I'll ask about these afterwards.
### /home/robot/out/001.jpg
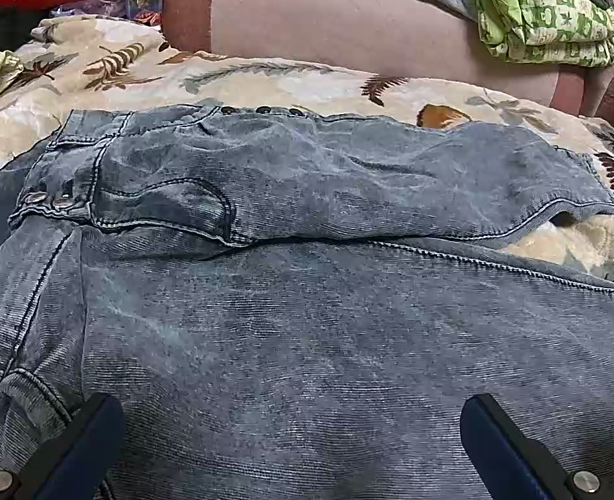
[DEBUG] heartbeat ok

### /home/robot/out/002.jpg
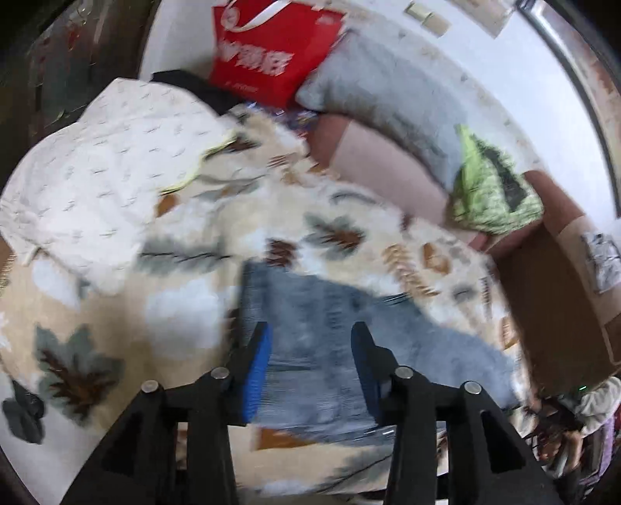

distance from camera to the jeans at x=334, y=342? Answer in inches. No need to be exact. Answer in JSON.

{"result_in": 10}

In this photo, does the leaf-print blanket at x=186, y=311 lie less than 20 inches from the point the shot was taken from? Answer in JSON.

{"result": true}

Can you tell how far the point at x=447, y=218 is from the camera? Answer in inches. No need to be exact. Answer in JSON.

{"result_in": 29}

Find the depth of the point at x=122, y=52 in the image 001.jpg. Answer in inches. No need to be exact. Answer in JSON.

{"result_in": 18}

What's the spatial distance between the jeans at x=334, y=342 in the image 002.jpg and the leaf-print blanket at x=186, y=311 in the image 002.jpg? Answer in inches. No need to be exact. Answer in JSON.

{"result_in": 6}

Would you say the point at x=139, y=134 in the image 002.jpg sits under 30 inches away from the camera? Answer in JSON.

{"result": true}

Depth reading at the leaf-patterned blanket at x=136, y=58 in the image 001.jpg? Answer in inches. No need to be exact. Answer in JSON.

{"result_in": 20}

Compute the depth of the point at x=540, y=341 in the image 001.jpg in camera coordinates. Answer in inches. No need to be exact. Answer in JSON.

{"result_in": 8}

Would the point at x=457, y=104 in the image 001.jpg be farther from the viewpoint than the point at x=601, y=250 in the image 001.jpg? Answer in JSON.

{"result": true}

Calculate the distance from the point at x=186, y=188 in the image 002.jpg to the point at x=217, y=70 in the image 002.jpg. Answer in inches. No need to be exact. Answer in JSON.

{"result_in": 17}

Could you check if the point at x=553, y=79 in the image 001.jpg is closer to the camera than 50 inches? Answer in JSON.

{"result": true}

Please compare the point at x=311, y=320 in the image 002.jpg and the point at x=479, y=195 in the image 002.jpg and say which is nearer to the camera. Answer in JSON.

{"result": "point at x=311, y=320 in the image 002.jpg"}

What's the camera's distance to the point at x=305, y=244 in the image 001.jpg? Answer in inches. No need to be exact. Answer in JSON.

{"result_in": 10}

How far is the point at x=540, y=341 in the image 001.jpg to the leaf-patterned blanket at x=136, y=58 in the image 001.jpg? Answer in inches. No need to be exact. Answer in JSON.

{"result_in": 23}

